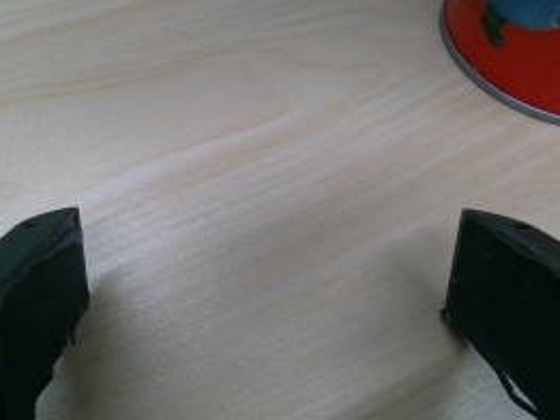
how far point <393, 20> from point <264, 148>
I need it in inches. 2.6 inches
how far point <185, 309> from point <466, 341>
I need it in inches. 2.4 inches
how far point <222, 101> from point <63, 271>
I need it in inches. 2.8 inches
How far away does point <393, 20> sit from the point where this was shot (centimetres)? 15.2 centimetres
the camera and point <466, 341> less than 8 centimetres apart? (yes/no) no
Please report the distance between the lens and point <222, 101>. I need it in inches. 5.1 inches
